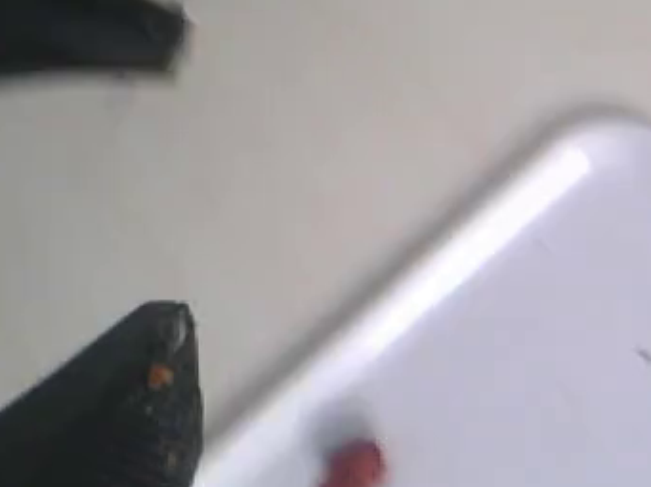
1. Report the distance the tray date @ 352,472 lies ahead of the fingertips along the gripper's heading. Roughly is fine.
166 mm
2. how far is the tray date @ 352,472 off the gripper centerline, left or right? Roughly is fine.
left by 36 mm
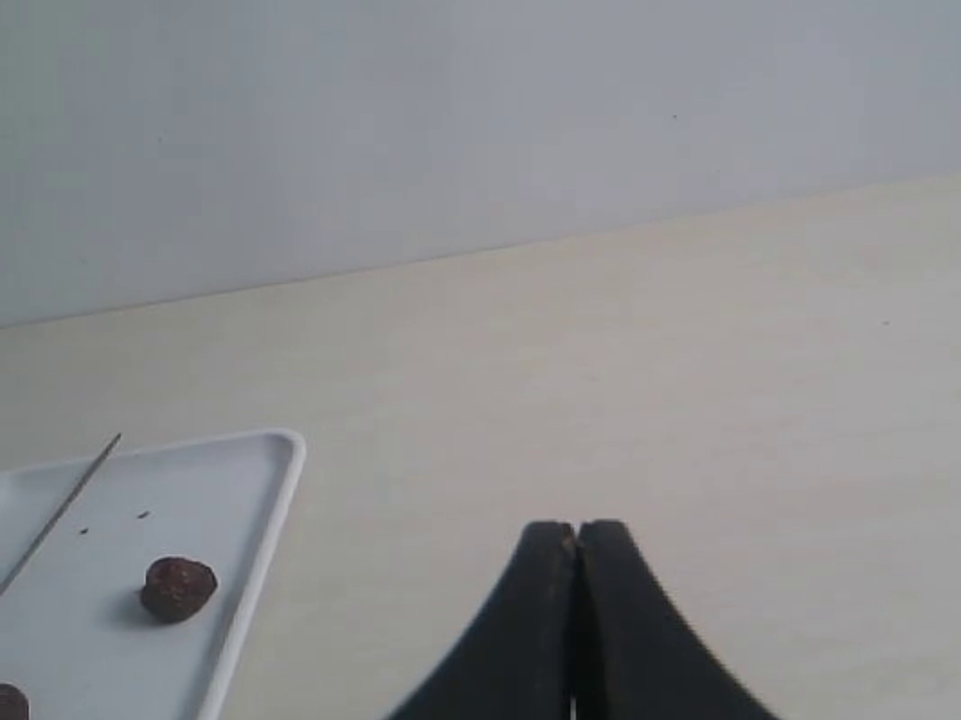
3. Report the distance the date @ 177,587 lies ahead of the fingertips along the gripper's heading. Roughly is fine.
223 mm
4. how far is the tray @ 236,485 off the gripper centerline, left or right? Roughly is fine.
left by 173 mm
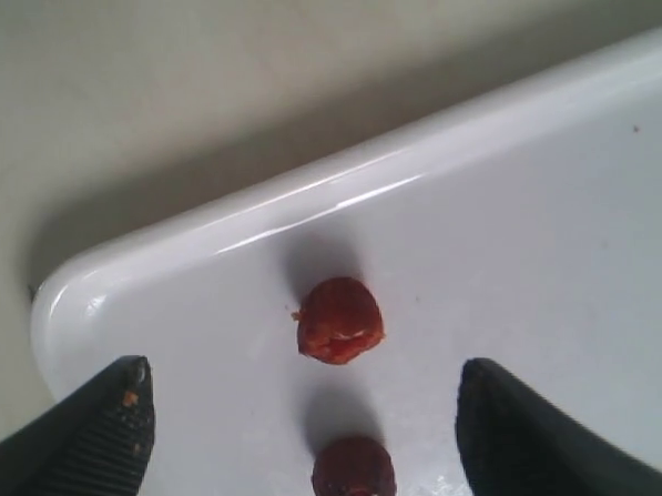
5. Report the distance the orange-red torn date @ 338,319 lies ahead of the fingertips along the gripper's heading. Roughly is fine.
42 mm
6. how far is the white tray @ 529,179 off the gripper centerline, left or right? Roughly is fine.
right by 71 mm
